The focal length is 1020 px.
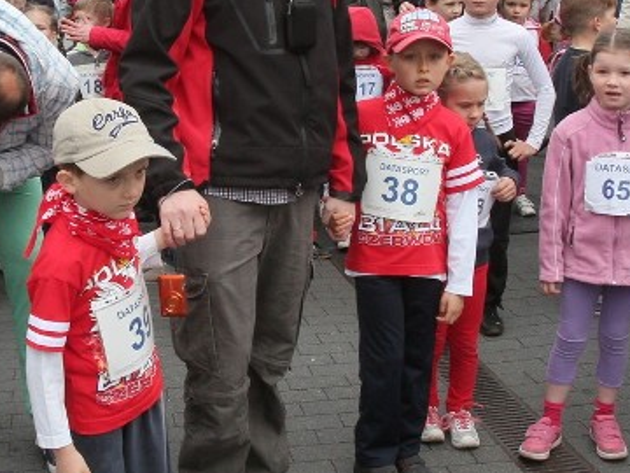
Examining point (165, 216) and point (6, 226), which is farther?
point (6, 226)

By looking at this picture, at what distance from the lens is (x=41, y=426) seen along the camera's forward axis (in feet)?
7.47

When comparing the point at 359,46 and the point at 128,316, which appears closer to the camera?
the point at 128,316

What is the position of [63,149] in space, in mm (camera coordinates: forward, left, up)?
(2283, 572, 196)

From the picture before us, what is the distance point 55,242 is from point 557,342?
2049 mm

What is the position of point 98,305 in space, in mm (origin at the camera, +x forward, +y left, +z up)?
(2380, 506, -163)

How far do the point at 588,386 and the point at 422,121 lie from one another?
5.31 feet

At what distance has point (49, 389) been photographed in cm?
228

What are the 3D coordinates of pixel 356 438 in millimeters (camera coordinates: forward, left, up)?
(3565, -132, -679)

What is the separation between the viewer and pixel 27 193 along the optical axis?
345 centimetres

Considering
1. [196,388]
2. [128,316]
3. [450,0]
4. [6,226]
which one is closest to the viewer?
[128,316]

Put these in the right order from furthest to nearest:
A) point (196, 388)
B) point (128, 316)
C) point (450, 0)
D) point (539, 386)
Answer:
point (450, 0) → point (539, 386) → point (196, 388) → point (128, 316)

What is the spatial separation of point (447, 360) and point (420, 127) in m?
1.58

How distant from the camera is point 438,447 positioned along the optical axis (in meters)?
3.85

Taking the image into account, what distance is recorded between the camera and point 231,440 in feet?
9.64

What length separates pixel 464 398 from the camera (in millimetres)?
3860

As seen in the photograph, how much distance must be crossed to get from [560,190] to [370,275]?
820 millimetres

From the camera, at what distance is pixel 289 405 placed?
13.6ft

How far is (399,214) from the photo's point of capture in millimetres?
3318

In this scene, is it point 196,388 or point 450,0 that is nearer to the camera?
point 196,388

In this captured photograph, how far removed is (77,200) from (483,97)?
6.30 ft

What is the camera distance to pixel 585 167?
3651 millimetres

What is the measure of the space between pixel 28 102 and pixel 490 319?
2.70m
